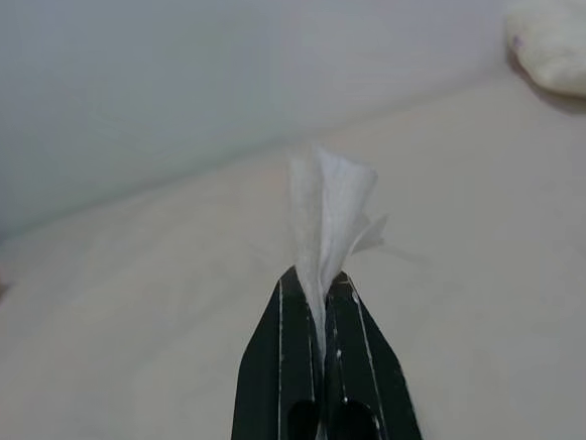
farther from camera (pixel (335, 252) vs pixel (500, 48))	pixel (500, 48)
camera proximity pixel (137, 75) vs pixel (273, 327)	pixel (273, 327)
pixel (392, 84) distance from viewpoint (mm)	798
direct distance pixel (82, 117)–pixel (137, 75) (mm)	148
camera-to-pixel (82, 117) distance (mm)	831
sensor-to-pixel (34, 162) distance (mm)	856
